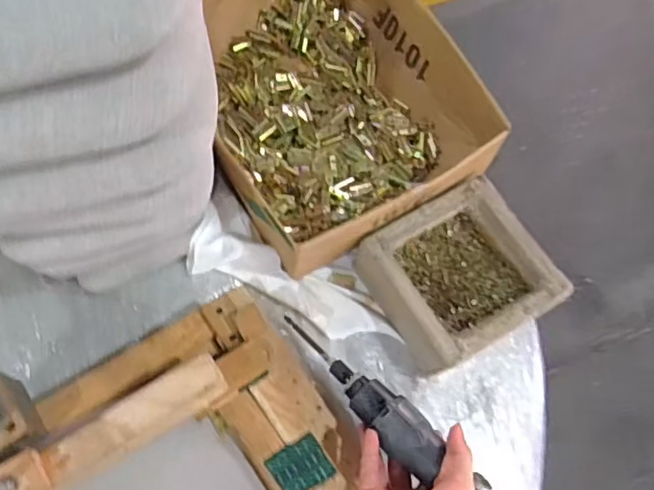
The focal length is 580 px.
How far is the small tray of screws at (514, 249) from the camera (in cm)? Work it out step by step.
Endpoints: (388, 320), (527, 229)
True size ≈ 18.2 cm
Size in pixels = √((527 - 388)² + (320 - 229)²) = 166 px
Depth = focal length · true size / size in pixels = 580 · 18.2 / 166 = 63.6 cm
